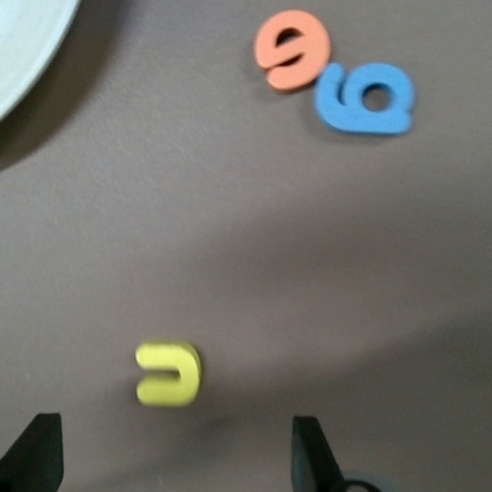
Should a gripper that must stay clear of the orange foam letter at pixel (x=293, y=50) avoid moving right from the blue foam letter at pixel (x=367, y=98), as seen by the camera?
no

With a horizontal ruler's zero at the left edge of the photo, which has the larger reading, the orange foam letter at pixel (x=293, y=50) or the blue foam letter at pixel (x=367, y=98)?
the blue foam letter

